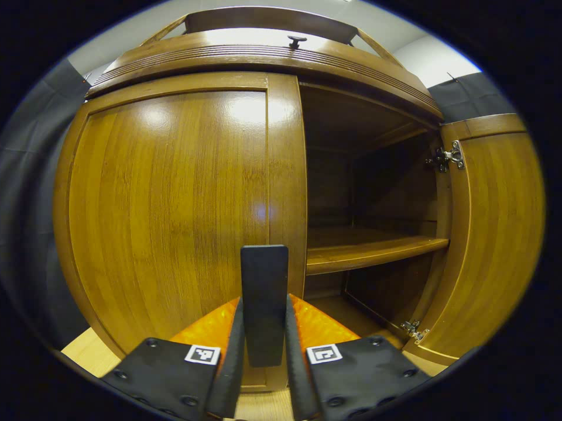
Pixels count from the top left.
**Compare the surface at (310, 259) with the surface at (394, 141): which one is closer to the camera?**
the surface at (310, 259)

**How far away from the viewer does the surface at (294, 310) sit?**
0.113 m

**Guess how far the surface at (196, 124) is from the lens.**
0.135 m

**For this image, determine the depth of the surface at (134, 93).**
0.111 m

